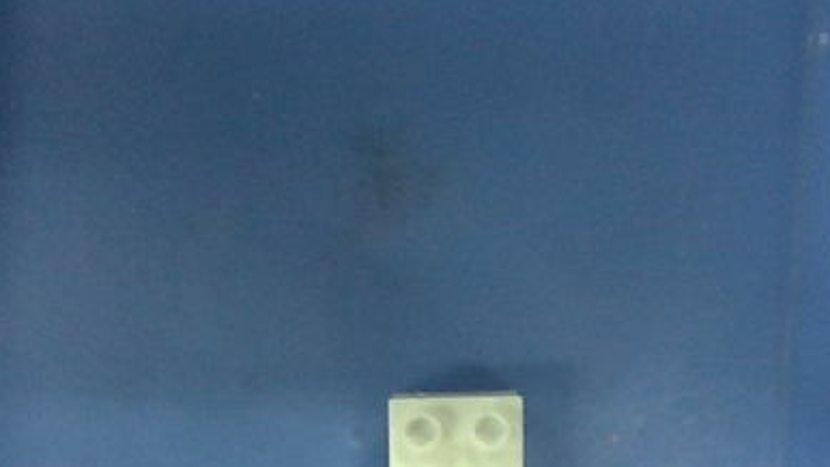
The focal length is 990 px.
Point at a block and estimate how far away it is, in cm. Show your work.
Pixel: (454, 442)
Edge pixels: (390, 462), (523, 462)
Size in the image = 523 - 390 = 133 px
Physical size ≈ 3.7 cm
Depth = focal length × physical size / size in the image = 990 × 3.7 / 133 = 27.5 cm
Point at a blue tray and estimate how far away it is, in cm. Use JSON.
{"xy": [173, 162], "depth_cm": 29.0}
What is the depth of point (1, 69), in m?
0.28
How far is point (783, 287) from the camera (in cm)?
29.7
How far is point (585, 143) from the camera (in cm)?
29.4
